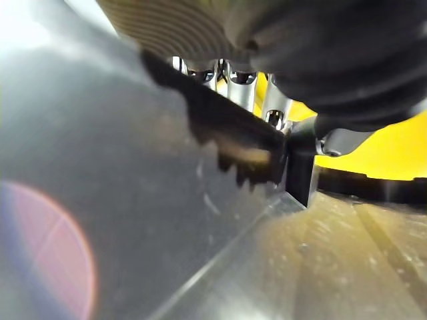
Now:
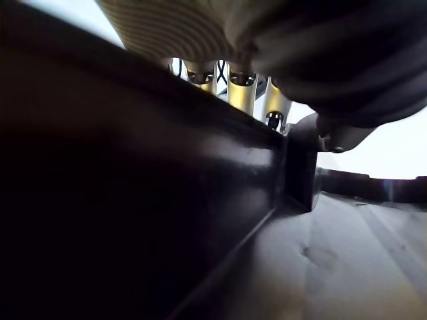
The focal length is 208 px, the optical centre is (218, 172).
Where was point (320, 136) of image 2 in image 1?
on the gripper
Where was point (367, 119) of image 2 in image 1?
on the gripper
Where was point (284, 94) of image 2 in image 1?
on the gripper
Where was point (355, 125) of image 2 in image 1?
on the gripper
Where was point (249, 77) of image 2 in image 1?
on the gripper
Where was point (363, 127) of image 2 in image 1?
on the gripper
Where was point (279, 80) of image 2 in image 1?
on the gripper
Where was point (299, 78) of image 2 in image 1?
on the gripper
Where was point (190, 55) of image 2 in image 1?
on the gripper
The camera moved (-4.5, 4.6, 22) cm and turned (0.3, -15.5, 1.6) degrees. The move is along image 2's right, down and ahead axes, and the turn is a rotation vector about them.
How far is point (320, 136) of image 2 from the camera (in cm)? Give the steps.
Same point in image 1: it moves with the camera, so can't triangulate
Depth ≈ 9.9 cm
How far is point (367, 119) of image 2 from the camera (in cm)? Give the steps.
Same point in image 1: it moves with the camera, so can't triangulate
Depth ≈ 6.9 cm
